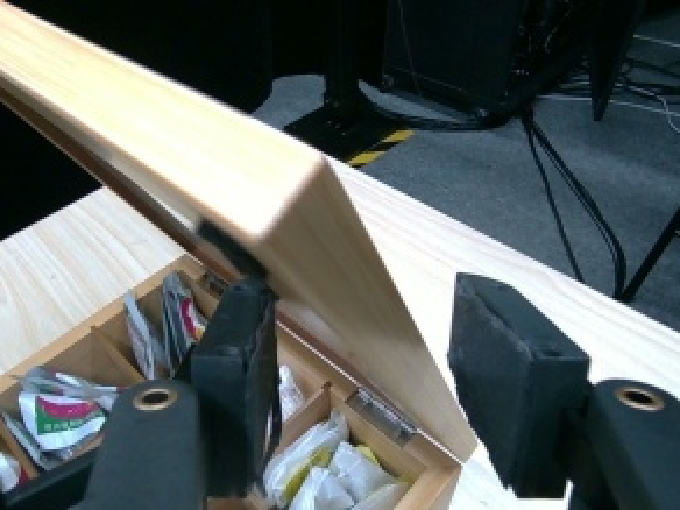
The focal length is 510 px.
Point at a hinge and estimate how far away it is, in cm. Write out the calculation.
Position in the image: (385, 418)
Edge pixels: (355, 394), (409, 438)
Size in the image = sqrt((409 - 355)^2 + (438 - 394)^2) = 70 px
Physical size: about 3.6 cm
Distance = focal length * physical size / size in the image = 510 * 3.6 / 70 = 26.2 cm
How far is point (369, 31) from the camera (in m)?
1.671
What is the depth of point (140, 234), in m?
0.492
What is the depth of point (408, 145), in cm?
166.2
